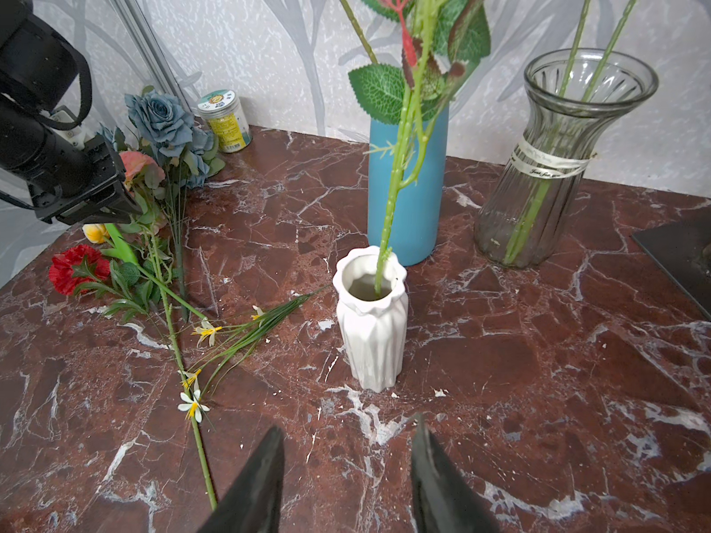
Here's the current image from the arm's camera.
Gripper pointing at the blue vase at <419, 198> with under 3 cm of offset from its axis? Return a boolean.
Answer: false
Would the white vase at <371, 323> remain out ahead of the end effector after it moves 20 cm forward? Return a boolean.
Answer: false
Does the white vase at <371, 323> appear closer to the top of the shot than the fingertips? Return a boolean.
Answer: true
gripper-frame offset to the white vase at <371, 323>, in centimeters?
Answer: 1.7 cm to the right, 4.2 cm down, 11.5 cm forward
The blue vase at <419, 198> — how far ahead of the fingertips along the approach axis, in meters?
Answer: 0.272 m
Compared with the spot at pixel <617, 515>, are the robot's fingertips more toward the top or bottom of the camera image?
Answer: top
